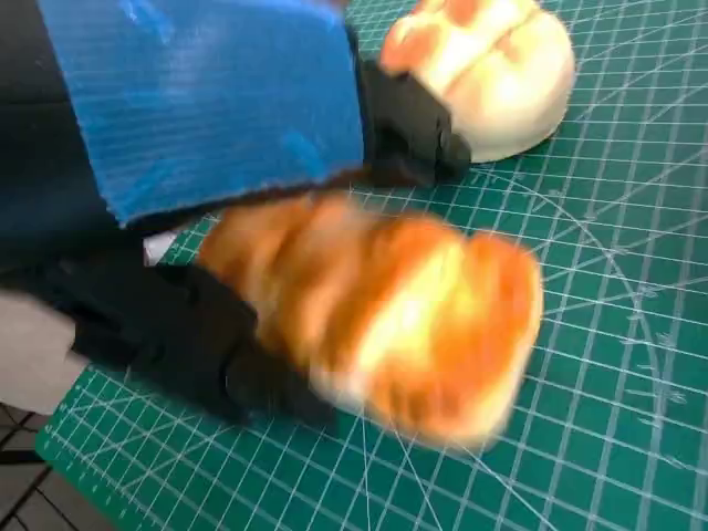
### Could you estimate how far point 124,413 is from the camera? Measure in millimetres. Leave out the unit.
175

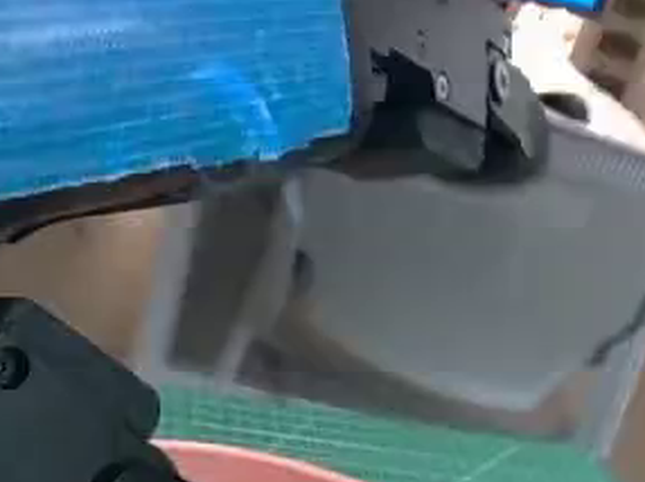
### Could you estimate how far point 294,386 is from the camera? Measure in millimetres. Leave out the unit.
1162

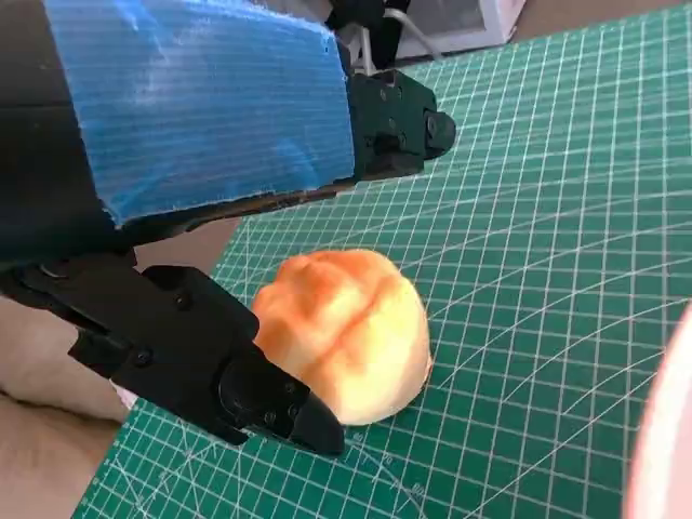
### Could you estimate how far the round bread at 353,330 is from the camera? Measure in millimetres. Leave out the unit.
150

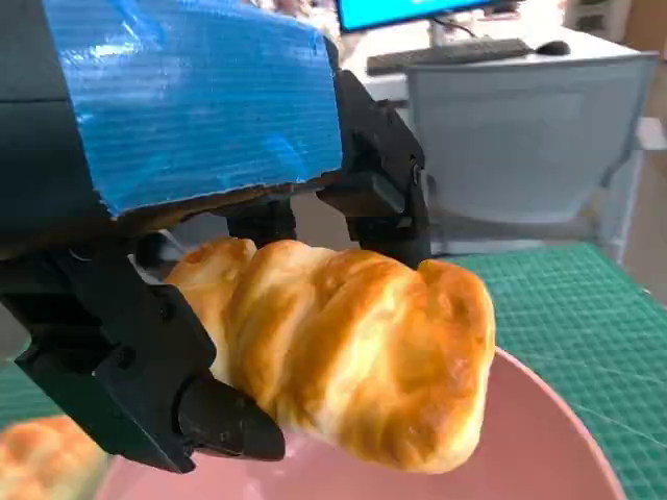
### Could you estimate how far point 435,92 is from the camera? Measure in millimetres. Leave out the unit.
824

